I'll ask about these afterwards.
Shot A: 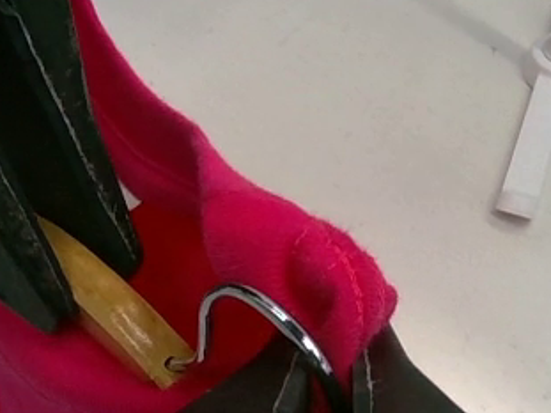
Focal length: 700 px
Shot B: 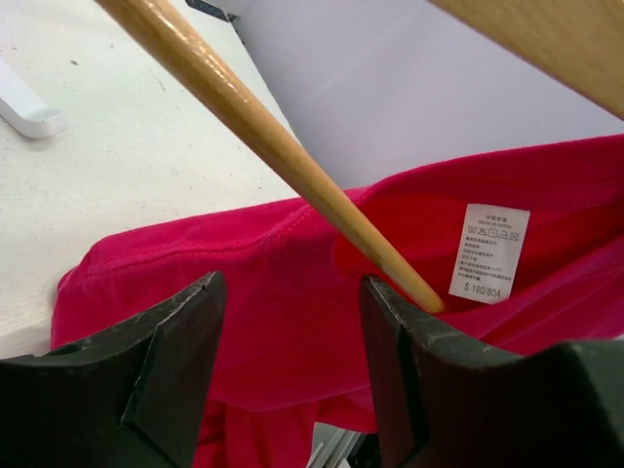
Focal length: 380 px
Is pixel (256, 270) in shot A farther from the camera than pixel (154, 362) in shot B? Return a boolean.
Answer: True
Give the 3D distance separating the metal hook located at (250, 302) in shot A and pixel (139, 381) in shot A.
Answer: Approximately 4.8 cm.
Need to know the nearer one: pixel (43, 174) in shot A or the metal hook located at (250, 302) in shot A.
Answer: The metal hook located at (250, 302) in shot A.
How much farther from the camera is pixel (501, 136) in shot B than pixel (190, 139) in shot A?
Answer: 47.1 cm.
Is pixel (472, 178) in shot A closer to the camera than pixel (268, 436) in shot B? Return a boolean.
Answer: False
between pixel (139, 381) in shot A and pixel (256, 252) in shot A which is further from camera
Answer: Pixel (139, 381) in shot A.
